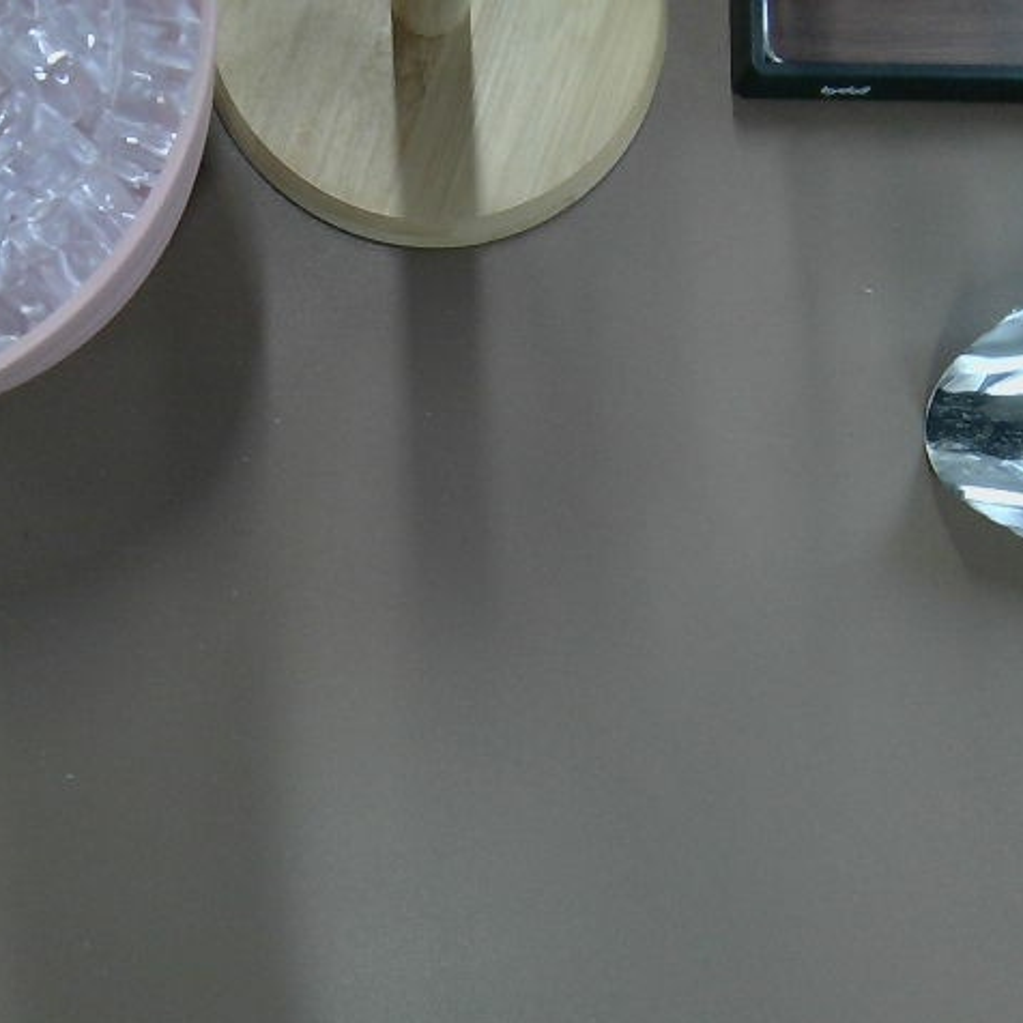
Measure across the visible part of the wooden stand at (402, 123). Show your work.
Physical size ≈ 13.2 cm
Opposite edges: (226, 123), (639, 123)
Apparent size = 639 − 226 = 413 px
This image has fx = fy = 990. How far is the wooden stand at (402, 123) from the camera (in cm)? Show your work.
Distance from the camera = focal length × physical size / apparent size = 990 × 13.2 / 413 = 31.6 cm
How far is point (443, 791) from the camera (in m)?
0.316
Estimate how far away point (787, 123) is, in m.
0.329
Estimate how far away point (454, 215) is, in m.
0.313
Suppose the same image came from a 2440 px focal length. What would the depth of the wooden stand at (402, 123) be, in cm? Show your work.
Distance from the camera = focal length × physical size / apparent size = 2440 × 13.2 / 413 = 78.0 cm
